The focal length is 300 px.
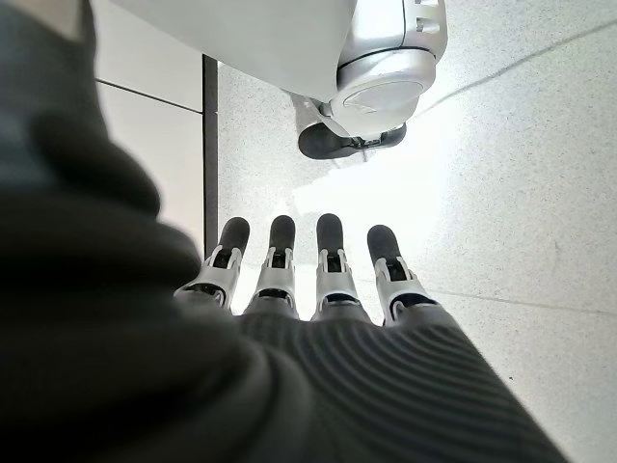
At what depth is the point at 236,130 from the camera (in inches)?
23.66

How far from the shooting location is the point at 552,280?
49.9cm

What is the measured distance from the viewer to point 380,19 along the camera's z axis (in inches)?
7.50

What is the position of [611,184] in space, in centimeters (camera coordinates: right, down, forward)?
(47.9, -4.2, 45.7)

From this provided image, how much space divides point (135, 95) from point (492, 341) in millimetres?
677

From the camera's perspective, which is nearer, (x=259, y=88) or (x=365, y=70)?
(x=365, y=70)

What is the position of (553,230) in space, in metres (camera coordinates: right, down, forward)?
(0.417, 0.026, 0.487)

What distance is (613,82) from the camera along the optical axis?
0.439 metres

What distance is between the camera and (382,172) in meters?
0.545

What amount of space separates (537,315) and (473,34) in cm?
46.5

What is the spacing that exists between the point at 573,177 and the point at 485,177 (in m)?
0.114

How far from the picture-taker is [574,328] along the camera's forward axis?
50.4cm

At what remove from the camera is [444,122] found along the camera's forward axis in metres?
0.505

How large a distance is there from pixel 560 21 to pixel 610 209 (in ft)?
0.938

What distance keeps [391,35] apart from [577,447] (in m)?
0.761

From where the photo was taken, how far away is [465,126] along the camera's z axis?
0.498 m

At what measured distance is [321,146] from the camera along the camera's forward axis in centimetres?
53.8

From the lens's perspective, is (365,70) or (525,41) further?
(525,41)

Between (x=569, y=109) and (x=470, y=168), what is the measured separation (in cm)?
14.7

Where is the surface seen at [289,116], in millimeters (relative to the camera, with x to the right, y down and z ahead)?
(4, -185, 575)
